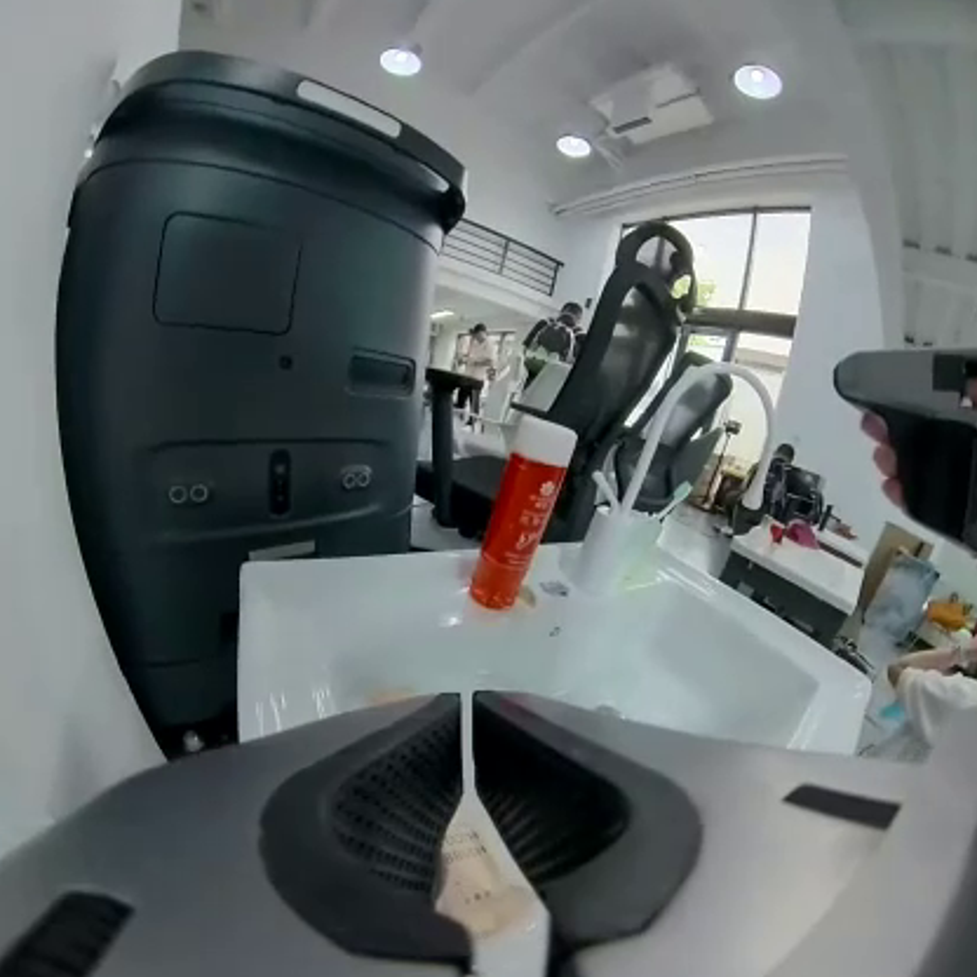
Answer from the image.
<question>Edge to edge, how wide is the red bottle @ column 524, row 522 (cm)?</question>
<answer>5.7</answer>
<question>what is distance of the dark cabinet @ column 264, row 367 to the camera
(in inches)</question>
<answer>14.5</answer>
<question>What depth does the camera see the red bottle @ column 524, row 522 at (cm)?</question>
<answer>35.0</answer>
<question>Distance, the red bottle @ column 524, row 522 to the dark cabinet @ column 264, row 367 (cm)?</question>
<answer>34.8</answer>
